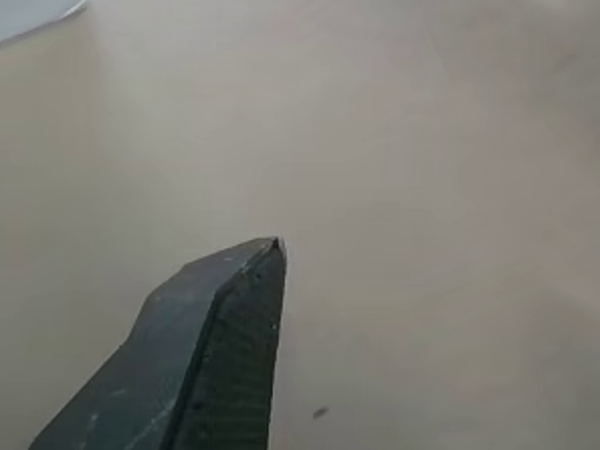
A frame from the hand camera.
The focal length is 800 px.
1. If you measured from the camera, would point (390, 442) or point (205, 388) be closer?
point (205, 388)
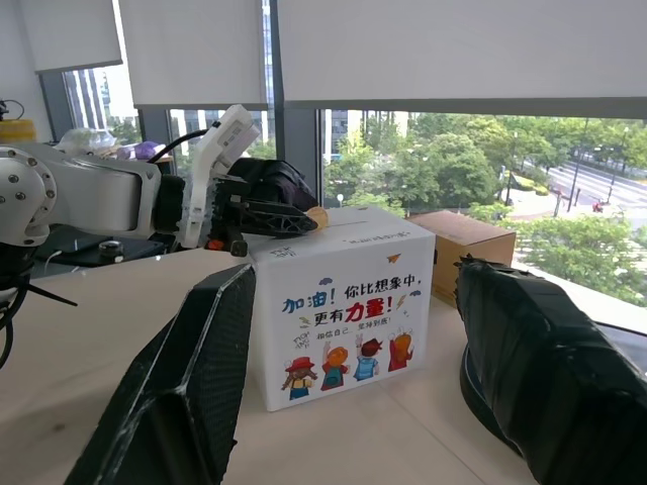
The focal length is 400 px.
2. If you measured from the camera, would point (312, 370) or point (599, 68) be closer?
point (312, 370)
